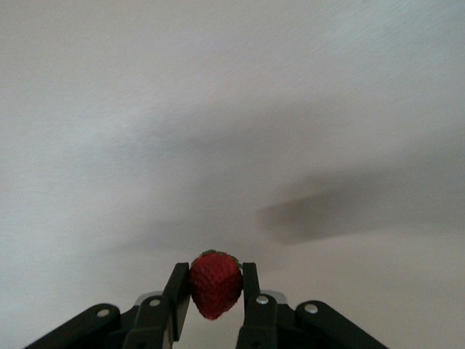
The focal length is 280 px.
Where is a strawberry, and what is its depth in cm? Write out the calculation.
Location: (215, 275)
Edge pixels: (215, 251), (215, 318)
Apparent span = 318 - 251 = 67 px
Actual span ≈ 3.4 cm
Distance from the camera = focal length · actual span / apparent span = 280 · 3.4 / 67 = 14.2 cm
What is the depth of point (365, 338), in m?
0.092
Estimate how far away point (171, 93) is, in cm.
19.2
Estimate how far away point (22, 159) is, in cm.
24.1
